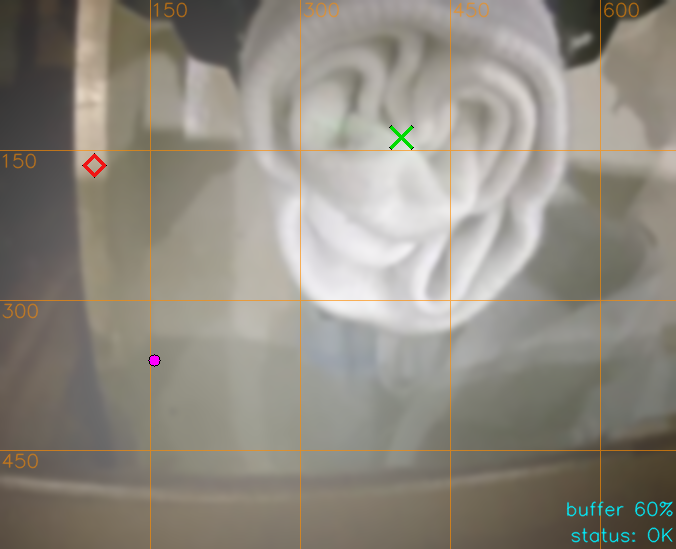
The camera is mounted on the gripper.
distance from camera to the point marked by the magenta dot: 0.257 meters.
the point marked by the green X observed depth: 0.086 meters.
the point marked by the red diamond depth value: 0.156 meters.
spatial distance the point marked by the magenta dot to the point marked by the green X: 0.205 meters.
